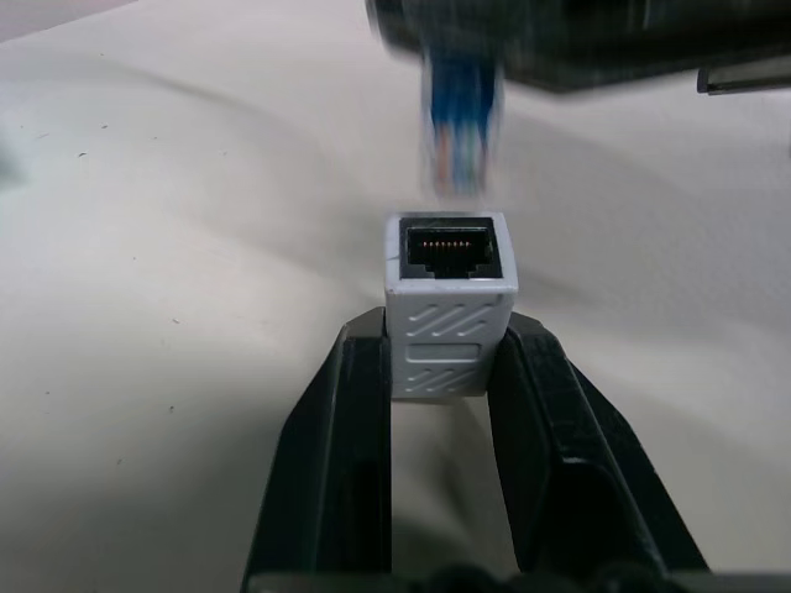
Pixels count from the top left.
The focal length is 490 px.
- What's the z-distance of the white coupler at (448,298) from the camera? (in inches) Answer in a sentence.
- The white coupler at (448,298) is at a depth of 3.1 in.
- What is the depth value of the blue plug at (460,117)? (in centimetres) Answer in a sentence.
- The estimated depth of the blue plug at (460,117) from the camera is 7.4 cm.
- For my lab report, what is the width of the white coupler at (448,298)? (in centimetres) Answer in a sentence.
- From the image, the width of the white coupler at (448,298) is estimated at 2.1 cm.
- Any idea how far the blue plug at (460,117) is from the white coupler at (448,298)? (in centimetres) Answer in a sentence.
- Measured in 3D, the distance from the blue plug at (460,117) to the white coupler at (448,298) is 2.8 cm.
